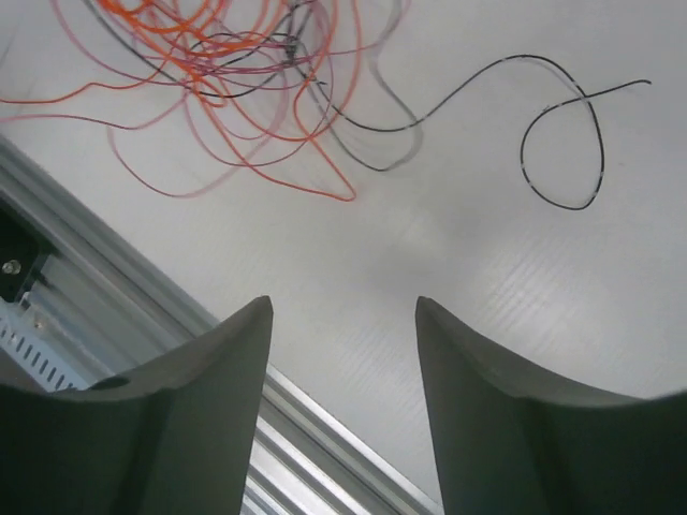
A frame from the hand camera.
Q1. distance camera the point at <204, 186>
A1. 13 in

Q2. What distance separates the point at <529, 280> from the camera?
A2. 11 in

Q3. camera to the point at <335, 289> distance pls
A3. 13 in

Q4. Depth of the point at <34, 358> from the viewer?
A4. 15 in

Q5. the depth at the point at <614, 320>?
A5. 11 in

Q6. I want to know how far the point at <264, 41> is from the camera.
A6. 13 in

